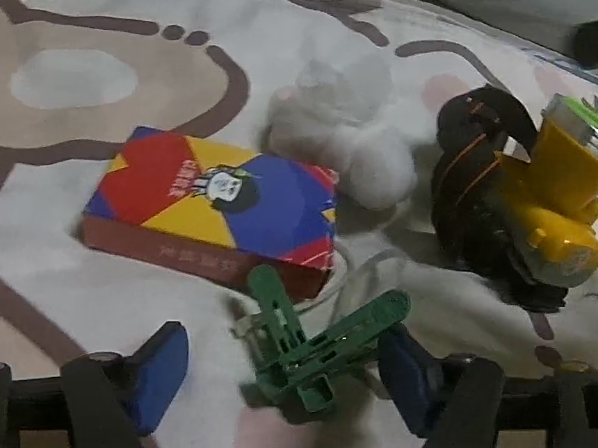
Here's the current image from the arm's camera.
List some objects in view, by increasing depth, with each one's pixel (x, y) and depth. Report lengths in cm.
green plastic clip: [287, 362], 15.5 cm
colorful card box: [208, 209], 18.8 cm
white plush toy: [332, 118], 22.9 cm

